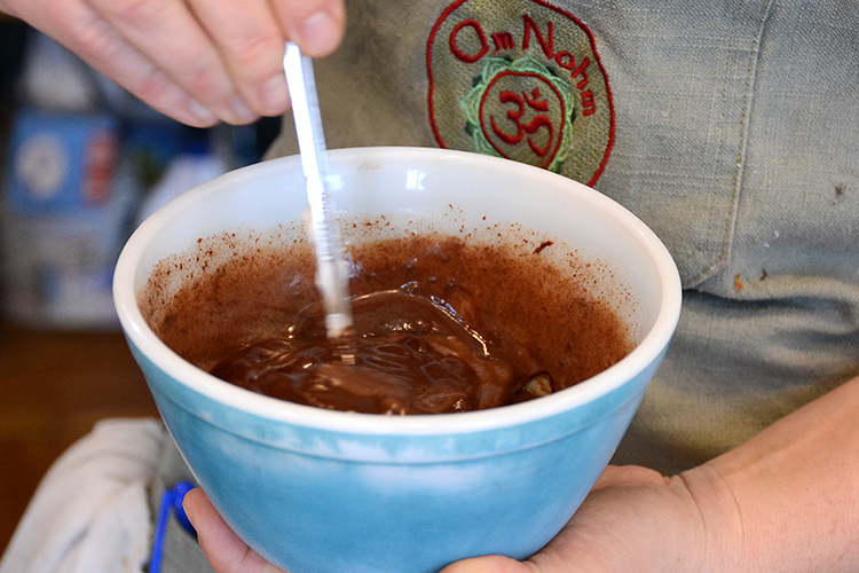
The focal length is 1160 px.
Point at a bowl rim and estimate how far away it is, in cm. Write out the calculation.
Location: (388, 422)
Edges: (118, 312), (672, 330)
Apparent span = sqrt((672 - 118)^2 + (330 - 312)^2) = 554 px
Physical span: about 17.8 cm
Distance = focal length * physical span / apparent span = 1160 * 17.8 / 554 = 37.3 cm
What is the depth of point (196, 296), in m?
0.461
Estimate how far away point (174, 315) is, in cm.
44.9
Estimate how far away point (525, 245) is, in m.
0.481
